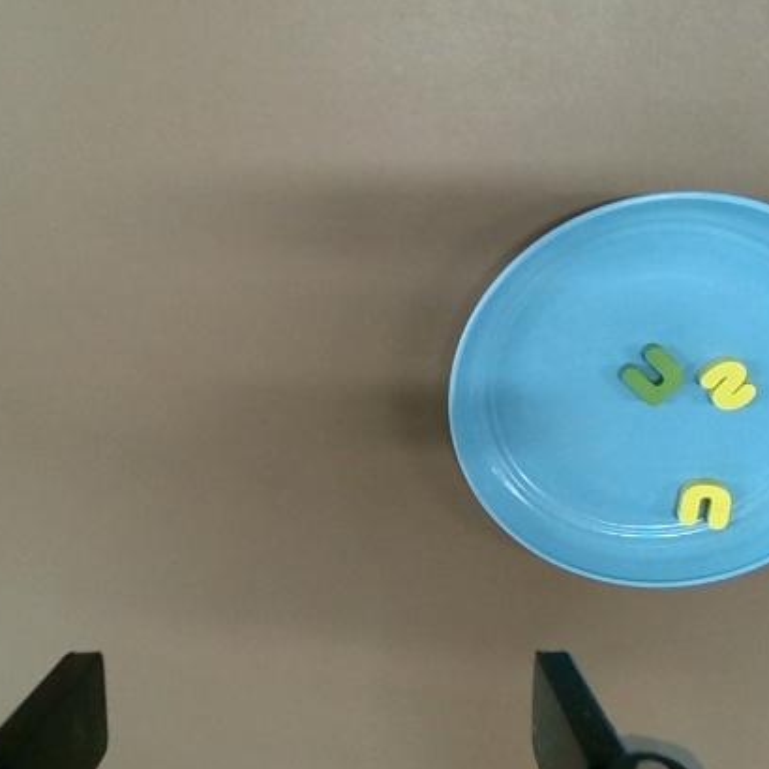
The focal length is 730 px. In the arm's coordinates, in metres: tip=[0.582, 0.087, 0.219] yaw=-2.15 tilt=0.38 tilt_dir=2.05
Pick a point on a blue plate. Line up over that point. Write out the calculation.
Blue plate: at (580, 467)
Going straight down, the gripper lands at: (431, 336)
Offset right in the picture ≈ 0.078 m
Offset up in the picture ≈ -0.066 m
Picture right, in the arm's axes = (cos(yaw), sin(yaw)) = (cos(-2.15), sin(-2.15)) = (-0.547, -0.837)
Picture up, in the arm's axes = (-sin(yaw), cos(yaw)) = (0.837, -0.547)
Move = offset right * picture right + offset up * picture up = 0.078 * (-0.547, -0.837) + (-0.066) * (0.837, -0.547) = (-0.098, -0.029) m
New position = tip + move = (0.582, 0.087) + (-0.098, -0.029) = (0.484, 0.058) m
Distance to move = sqrt((-0.098)^2 + (-0.029)^2) = 0.102 m
Lined up to begin with (within 0.02 m)? 0.102 >= 0.02, so no
